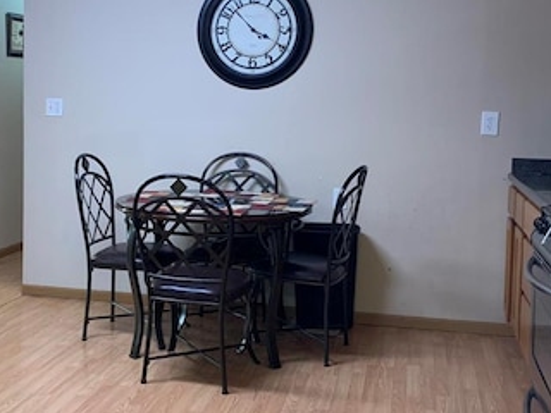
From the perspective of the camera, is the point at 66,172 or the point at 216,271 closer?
the point at 216,271

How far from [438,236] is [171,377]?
67.3 inches

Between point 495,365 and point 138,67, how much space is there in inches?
98.6

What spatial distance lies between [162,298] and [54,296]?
166cm

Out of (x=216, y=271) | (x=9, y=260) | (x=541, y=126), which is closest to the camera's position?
(x=216, y=271)

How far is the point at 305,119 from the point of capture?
4.41 m

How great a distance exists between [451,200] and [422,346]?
81cm

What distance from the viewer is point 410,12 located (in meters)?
4.27

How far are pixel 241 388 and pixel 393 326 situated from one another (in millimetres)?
1296

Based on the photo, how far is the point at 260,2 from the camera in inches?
172

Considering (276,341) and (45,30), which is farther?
(45,30)

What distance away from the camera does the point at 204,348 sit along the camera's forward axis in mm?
3969

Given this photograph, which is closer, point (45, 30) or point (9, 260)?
point (45, 30)

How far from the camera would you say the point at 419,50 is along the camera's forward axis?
430cm

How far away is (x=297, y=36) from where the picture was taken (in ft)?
14.2

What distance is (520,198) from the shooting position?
3780mm

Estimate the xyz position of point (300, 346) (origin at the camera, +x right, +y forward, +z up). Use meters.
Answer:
(0.12, 4.06, -0.71)

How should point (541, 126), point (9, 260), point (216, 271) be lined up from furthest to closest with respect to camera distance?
point (9, 260) → point (541, 126) → point (216, 271)

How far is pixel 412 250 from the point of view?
443 cm

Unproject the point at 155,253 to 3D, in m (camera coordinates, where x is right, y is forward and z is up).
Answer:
(-0.60, 3.91, -0.23)

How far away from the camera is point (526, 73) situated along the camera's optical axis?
14.0 feet

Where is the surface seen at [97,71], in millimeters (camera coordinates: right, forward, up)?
(-1063, 4584, 806)

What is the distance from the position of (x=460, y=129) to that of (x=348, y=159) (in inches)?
24.3
